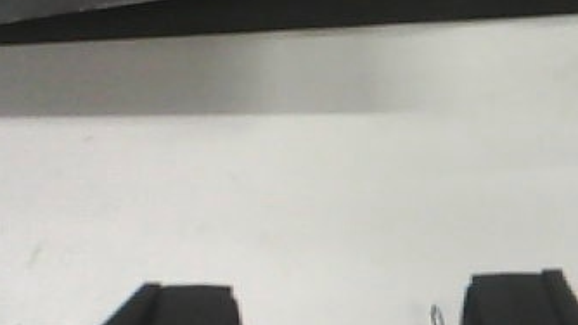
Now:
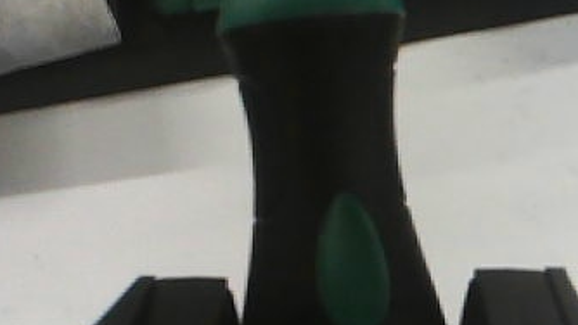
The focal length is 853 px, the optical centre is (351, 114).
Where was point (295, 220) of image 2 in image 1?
moved
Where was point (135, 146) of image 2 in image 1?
[342, 84]
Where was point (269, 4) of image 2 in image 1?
moved
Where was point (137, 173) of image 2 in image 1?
[342, 112]
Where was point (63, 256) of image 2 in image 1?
[262, 185]
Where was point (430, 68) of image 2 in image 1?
out of view
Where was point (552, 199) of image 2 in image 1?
out of view
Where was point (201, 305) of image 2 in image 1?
on the gripper
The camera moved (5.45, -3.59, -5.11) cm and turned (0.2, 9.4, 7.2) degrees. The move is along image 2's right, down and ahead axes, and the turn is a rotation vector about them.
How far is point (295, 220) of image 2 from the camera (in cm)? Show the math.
In image 1: it moved, so can't triangulate
Depth by eye ≈ 10.7 cm
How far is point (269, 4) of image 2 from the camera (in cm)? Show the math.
In image 1: it moved, so can't triangulate
Depth by eye ≈ 10.9 cm
